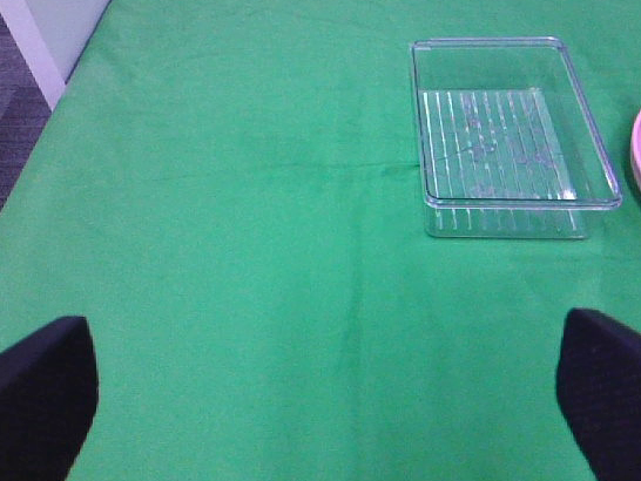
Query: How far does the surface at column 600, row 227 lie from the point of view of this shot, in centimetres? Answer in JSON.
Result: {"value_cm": 44.0}
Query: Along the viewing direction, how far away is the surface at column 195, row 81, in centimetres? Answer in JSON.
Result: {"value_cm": 55.6}
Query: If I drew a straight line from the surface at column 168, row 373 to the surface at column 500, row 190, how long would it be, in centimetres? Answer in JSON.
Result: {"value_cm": 28.5}
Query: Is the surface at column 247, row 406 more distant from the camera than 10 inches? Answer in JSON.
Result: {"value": true}
